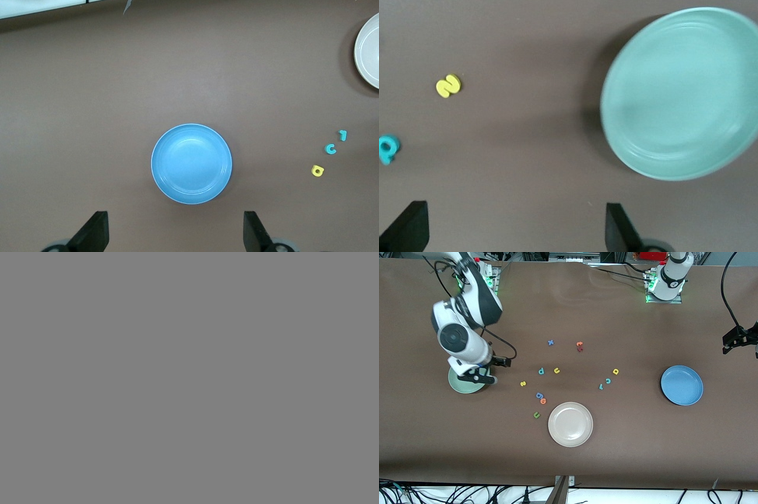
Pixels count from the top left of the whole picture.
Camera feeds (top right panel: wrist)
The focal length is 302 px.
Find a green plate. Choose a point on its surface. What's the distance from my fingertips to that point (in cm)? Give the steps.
Where the fingertips would meet: at (520, 209), depth ≈ 16.4 cm
Green plate: at (690, 93), depth ≈ 34.7 cm
Forward = object depth - fingertip depth = 34.7 - 16.4 = 18.3 cm
Right of the fingertips ≈ 18.5 cm
Down from the fingertips ≈ -6.7 cm
Straight-line distance = √(forward² + right² + down²) = √(18.3² + 18.5² + (-6.7)²) = 26.9 cm
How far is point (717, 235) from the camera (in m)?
0.427
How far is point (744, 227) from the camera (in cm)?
42.6
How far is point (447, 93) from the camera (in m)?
0.324
